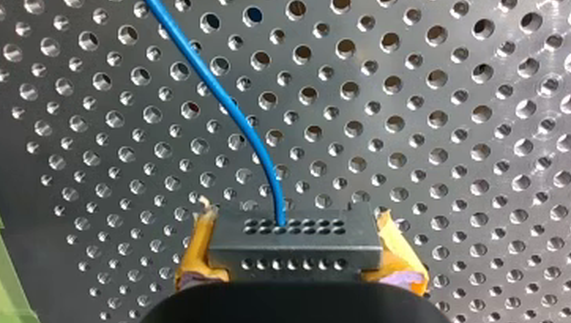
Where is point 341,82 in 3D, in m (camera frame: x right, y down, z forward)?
(0.027, -0.038, 0.226)

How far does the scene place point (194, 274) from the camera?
112mm

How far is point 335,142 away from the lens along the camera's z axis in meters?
0.241

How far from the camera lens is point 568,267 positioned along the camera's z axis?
0.864 feet

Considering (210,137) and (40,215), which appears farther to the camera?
(40,215)

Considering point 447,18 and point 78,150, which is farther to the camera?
point 78,150

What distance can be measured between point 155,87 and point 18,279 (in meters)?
0.165

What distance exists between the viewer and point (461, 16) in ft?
0.689

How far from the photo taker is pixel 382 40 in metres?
0.219

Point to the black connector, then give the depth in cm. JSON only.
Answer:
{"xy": [295, 227], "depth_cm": 11.6}

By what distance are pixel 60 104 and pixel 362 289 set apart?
0.212 m

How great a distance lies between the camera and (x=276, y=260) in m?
0.111

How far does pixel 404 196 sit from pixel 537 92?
0.080 metres

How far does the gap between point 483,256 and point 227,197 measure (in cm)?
14.5

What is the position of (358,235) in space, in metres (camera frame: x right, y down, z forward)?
(0.017, 0.018, 0.113)

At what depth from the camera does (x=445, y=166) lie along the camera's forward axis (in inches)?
9.53

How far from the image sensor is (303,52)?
8.96 inches

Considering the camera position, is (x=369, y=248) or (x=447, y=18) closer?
(x=369, y=248)

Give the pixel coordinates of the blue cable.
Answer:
[238,115]
